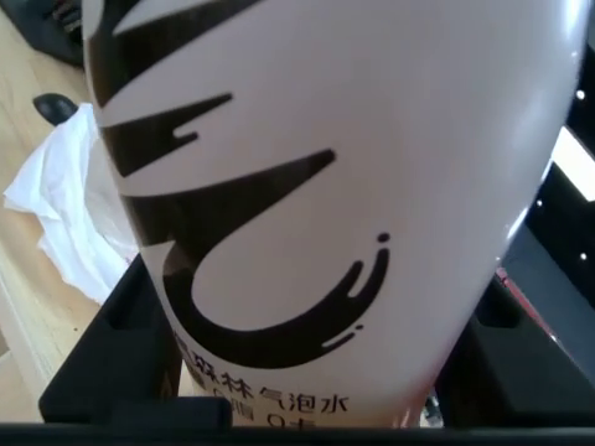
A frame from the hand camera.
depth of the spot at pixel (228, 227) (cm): 5.6
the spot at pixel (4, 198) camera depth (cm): 37.4
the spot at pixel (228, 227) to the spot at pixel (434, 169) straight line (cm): 2.8
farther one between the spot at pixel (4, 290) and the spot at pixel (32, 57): spot at pixel (32, 57)
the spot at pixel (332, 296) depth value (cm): 6.1
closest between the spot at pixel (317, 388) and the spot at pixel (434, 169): spot at pixel (434, 169)
